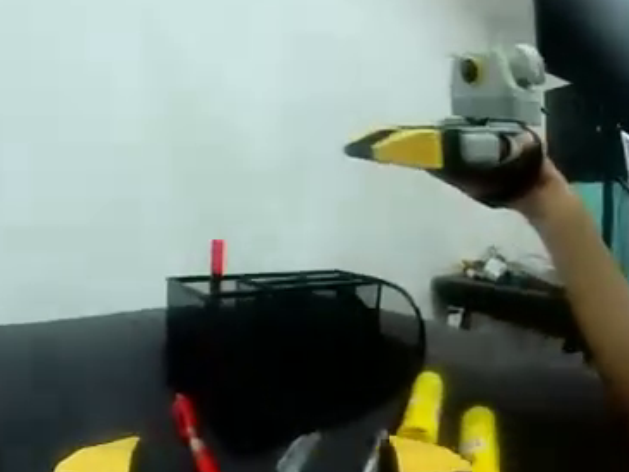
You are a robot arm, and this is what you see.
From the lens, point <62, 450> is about 16.5 centimeters away.
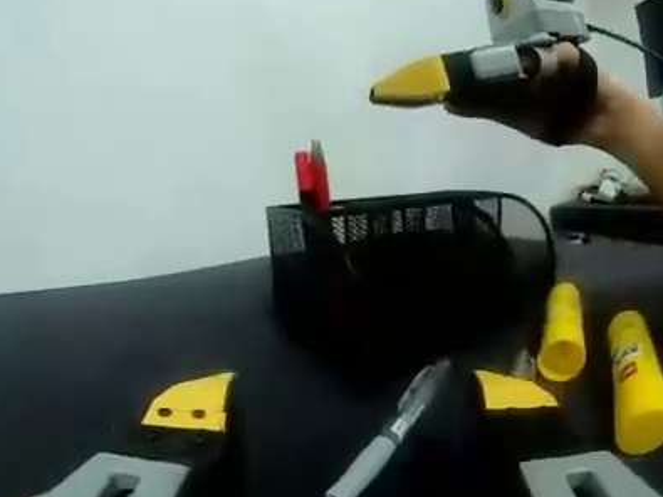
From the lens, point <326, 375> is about 21.4 centimeters away.
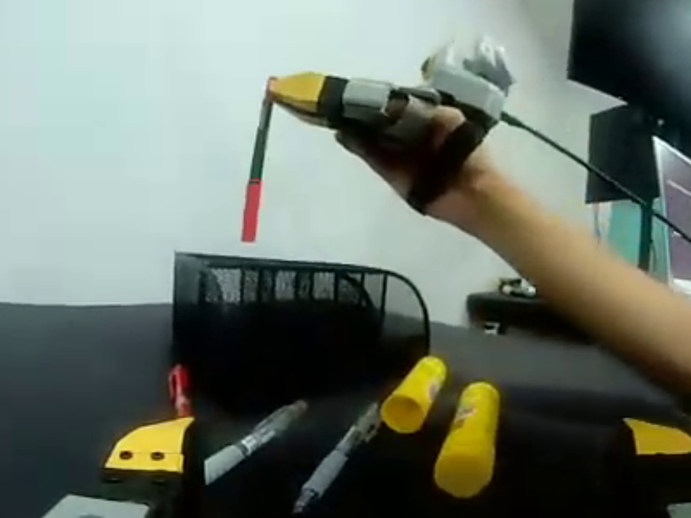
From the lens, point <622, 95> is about 40.9 centimeters away.
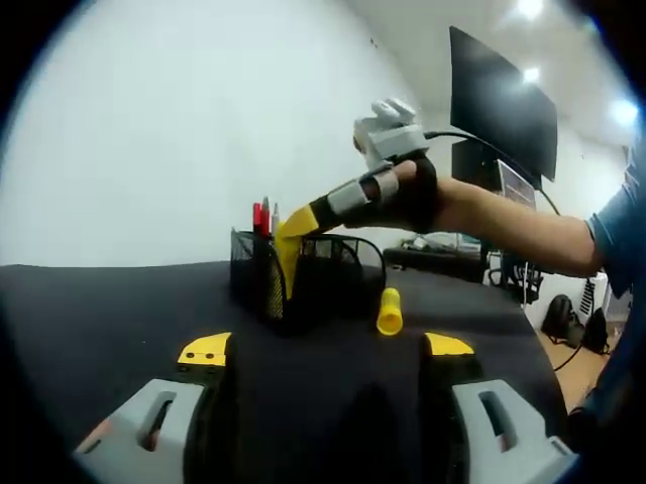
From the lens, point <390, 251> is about 137.3 centimeters away.
